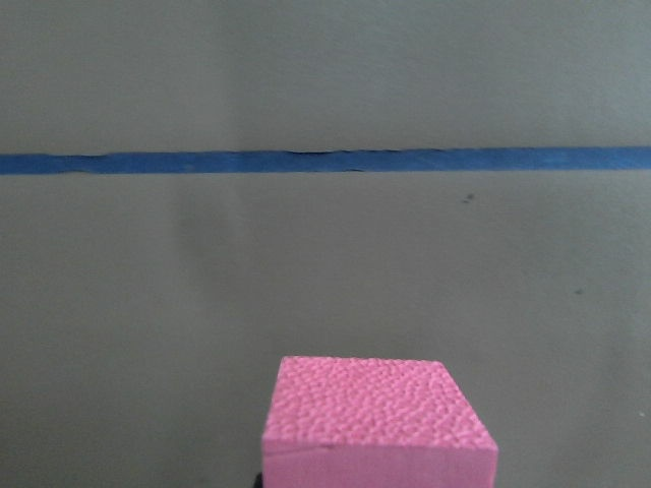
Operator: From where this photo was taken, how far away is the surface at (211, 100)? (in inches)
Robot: about 8.6 inches
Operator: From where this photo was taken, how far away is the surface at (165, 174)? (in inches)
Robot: about 8.8 inches
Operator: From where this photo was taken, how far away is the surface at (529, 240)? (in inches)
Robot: about 8.4 inches
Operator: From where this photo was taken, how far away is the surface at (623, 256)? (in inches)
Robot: about 8.3 inches
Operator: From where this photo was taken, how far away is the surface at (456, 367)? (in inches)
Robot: about 8.6 inches
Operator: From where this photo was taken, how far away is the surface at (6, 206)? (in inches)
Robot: about 9.0 inches
